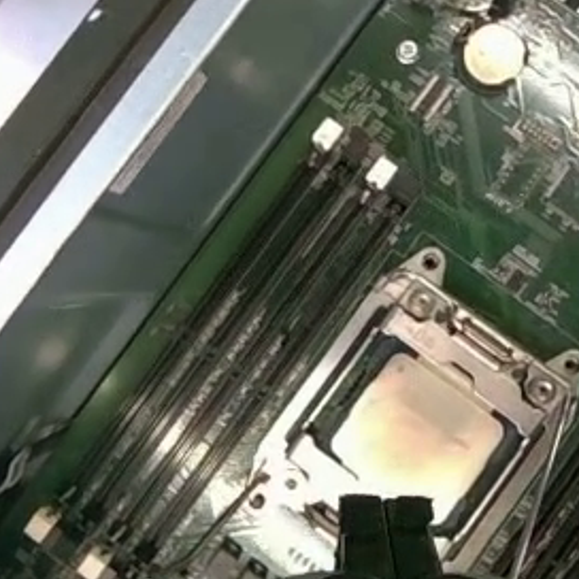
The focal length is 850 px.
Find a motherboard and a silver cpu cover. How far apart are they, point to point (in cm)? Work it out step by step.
Motherboard: at (511, 286), depth ≈ 27.2 cm
Silver cpu cover: at (426, 403), depth ≈ 26.2 cm
Gap in the image plane ≈ 4.5 cm
Depth gap = 27.2 - 26.2 = 1.0 cm
Straight-line distance = √(gap in the image plane² + depth gap²) = √(4.5² + 1.0²) = 4.6 cm
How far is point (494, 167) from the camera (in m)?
0.28
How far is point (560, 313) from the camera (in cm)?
27.1
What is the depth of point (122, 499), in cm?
26.7
